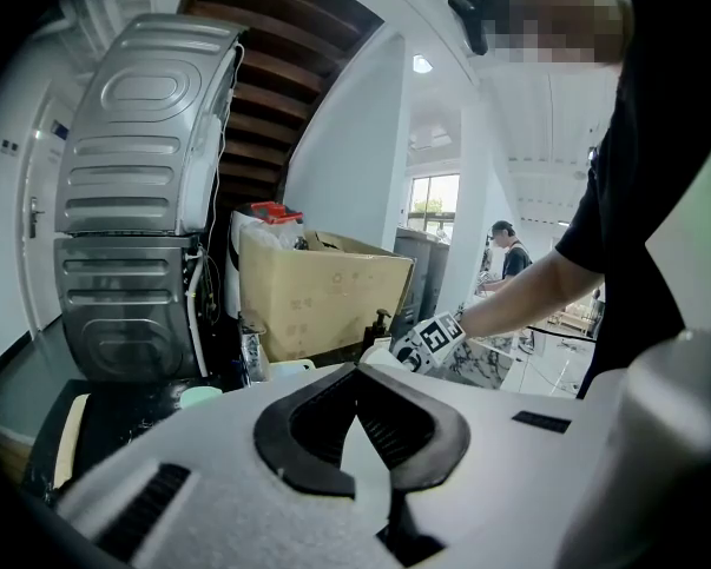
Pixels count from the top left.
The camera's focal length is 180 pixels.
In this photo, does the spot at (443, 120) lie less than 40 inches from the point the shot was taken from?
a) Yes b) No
b
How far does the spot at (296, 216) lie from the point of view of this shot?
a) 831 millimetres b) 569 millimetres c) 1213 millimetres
b
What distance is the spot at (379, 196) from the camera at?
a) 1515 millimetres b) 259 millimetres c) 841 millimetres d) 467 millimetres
c
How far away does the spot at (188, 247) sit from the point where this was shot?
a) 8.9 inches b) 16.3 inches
b
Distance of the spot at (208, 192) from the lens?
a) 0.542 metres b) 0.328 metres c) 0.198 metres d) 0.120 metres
a
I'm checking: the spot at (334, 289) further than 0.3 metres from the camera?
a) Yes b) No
a
